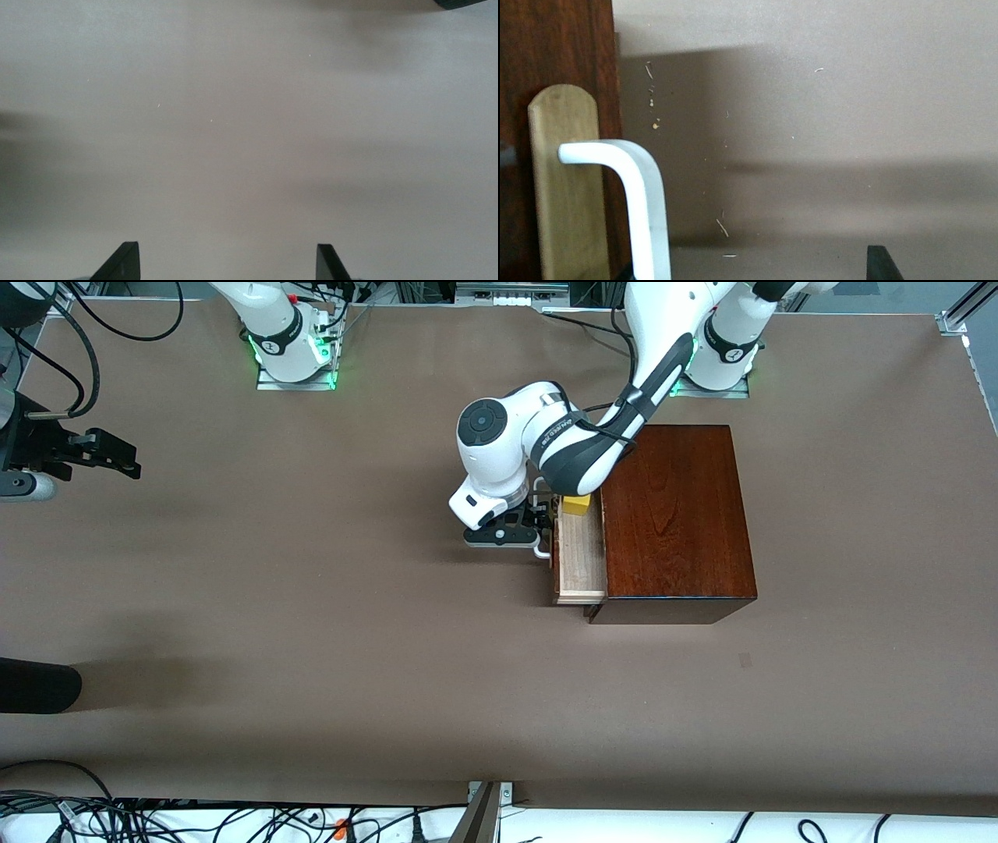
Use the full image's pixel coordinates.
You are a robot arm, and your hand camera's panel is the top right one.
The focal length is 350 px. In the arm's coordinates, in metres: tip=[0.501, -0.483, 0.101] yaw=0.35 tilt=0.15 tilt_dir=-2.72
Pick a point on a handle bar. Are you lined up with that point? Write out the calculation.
Handle bar: at (644, 237)
Spot straight below the gripper: (795, 188)
Gap right in the picture: about -0.031 m
Gap up in the picture: about 0.028 m, after correcting for the viewing angle (in raw pixels, the point is below the landing spot)
Picture right, in the arm's axes = (cos(yaw), sin(yaw)) = (cos(0.35), sin(0.35)) = (0.939, 0.343)
Picture up, in the arm's axes = (-sin(yaw), cos(yaw)) = (-0.343, 0.939)
Move = gap right * picture right + gap up * picture up = -0.031 * (0.939, 0.343) + 0.028 * (-0.343, 0.939) = (-0.039, 0.016) m
Goal = tip + move = (0.501, -0.483) + (-0.039, 0.016) = (0.462, -0.467) m
Distance to move = sqrt((-0.039)^2 + 0.016^2) = 0.042 m
Lined up (within 0.02 m)? 0.042 >= 0.02, so no
